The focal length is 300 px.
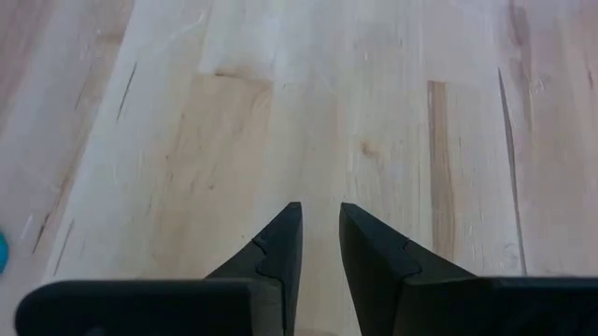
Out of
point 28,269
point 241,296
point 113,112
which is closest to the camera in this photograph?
point 241,296

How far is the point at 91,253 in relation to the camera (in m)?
0.14

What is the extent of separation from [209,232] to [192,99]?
72 millimetres

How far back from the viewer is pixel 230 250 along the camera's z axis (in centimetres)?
14.2

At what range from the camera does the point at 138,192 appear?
14.8cm

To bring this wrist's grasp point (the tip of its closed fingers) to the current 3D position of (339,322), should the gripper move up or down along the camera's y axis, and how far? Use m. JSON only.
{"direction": "down", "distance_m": 0.051}

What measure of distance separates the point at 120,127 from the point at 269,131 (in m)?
0.08

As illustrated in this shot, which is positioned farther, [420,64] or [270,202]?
[420,64]

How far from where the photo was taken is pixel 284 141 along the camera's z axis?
16.0 cm

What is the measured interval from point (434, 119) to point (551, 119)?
2.70 inches

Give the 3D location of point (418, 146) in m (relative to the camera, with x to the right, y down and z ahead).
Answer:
(0.064, -0.011, 0.162)

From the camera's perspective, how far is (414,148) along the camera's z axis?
0.16 m

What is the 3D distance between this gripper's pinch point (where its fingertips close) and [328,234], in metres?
0.04

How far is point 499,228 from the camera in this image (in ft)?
0.49

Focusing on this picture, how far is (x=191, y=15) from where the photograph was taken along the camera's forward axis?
181 mm

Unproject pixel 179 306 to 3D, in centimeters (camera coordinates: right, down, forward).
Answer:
(-1.3, 1.6, 3.5)

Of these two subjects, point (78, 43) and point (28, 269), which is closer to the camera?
point (28, 269)

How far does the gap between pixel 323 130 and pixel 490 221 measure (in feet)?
0.31

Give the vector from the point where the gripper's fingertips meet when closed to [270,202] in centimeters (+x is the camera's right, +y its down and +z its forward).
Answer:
(-2.4, -0.1, 4.0)

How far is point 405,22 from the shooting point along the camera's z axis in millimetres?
187

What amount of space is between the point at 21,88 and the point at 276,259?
0.18 meters

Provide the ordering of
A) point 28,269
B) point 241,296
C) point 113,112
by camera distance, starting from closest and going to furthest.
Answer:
point 241,296, point 28,269, point 113,112

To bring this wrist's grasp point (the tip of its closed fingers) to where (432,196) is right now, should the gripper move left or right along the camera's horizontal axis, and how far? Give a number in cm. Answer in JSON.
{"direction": "right", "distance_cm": 5.8}

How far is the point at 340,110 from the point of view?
0.546ft

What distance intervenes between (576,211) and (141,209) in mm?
218

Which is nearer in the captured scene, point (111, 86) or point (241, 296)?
point (241, 296)

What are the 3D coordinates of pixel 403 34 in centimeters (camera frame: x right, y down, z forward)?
(6.4, -8.0, 18.4)
